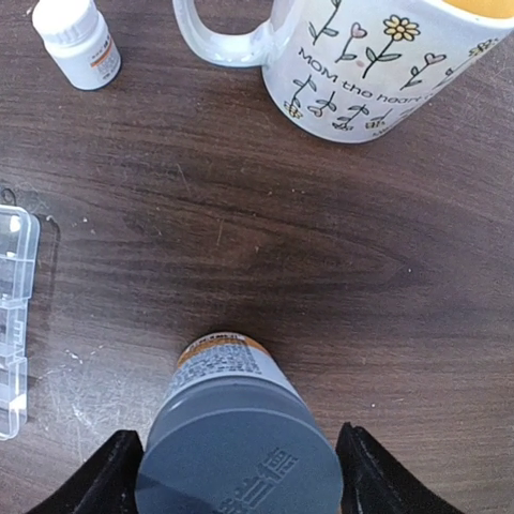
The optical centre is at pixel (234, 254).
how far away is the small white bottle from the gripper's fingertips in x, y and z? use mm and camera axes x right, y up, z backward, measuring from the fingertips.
(-74, 155, -39)

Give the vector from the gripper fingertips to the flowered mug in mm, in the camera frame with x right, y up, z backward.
(41, 122, -22)

